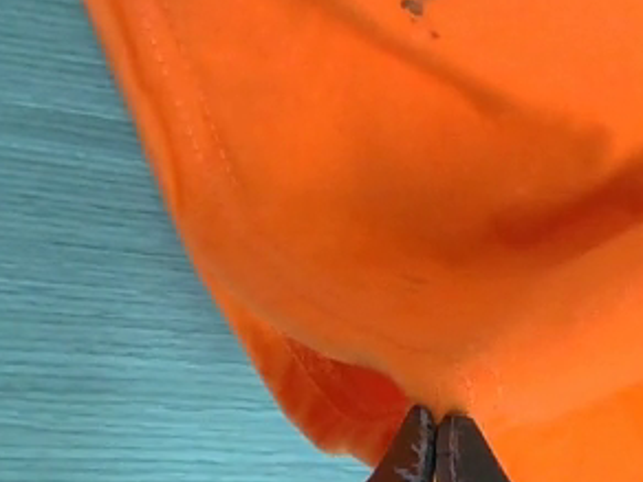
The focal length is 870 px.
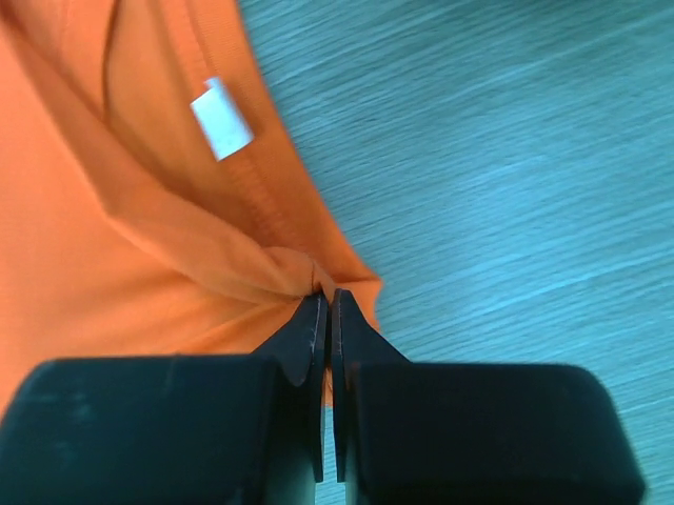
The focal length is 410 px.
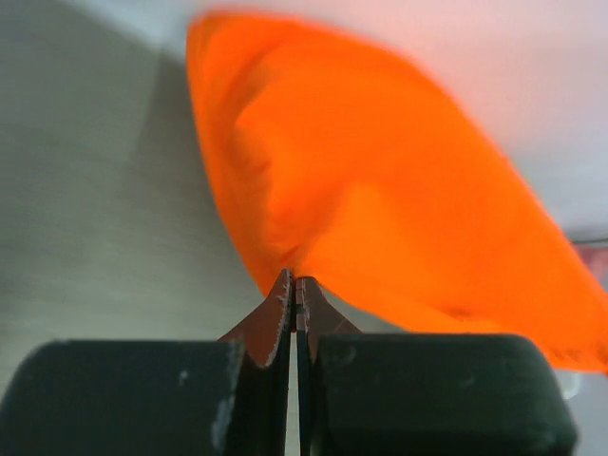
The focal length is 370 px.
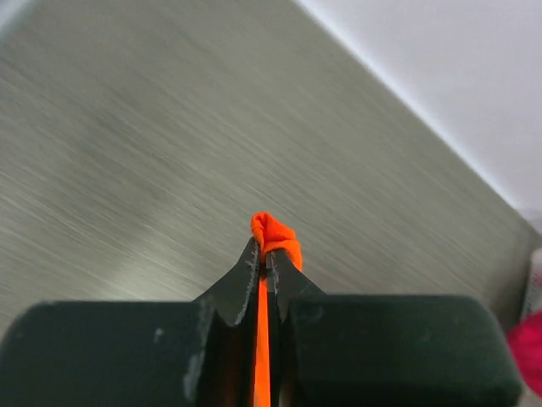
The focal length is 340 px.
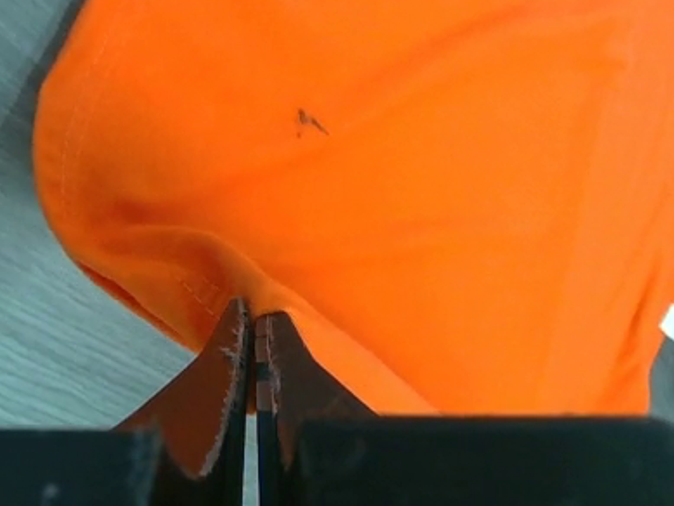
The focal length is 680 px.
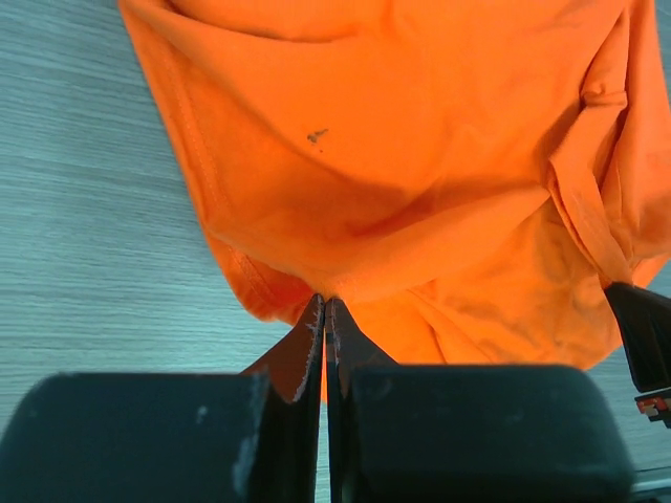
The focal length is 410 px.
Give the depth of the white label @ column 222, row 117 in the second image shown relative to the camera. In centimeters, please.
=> 16.6 cm.
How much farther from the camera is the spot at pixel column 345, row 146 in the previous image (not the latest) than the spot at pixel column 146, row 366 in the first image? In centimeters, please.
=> 4.6 cm.
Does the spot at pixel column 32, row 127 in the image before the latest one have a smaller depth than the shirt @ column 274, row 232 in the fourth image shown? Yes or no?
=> No.
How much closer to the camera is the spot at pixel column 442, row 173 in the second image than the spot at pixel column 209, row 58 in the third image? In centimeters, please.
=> 22.5 cm.
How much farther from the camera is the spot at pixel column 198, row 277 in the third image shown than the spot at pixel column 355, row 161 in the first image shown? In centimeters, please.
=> 22.5 cm.
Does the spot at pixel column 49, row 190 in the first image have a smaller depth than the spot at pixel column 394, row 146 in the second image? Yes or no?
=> No.
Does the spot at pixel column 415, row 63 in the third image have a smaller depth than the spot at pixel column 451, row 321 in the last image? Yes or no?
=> No.
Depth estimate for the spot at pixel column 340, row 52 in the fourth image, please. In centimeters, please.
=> 53.3 cm.
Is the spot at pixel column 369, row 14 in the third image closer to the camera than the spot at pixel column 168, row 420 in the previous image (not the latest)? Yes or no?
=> No.
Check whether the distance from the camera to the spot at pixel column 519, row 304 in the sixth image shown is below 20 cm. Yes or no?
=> No.
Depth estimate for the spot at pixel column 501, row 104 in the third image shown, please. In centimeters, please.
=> 47.9 cm.
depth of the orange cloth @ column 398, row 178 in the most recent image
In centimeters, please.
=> 25.2 cm.
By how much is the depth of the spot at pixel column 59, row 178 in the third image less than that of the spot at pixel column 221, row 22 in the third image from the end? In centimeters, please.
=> 7.4 cm.
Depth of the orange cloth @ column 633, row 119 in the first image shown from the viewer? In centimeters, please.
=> 22.6 cm.
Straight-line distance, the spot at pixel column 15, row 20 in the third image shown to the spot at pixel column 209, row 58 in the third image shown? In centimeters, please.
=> 20.1 cm.
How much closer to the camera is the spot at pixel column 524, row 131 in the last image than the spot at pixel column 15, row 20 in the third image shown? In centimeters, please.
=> 10.4 cm.
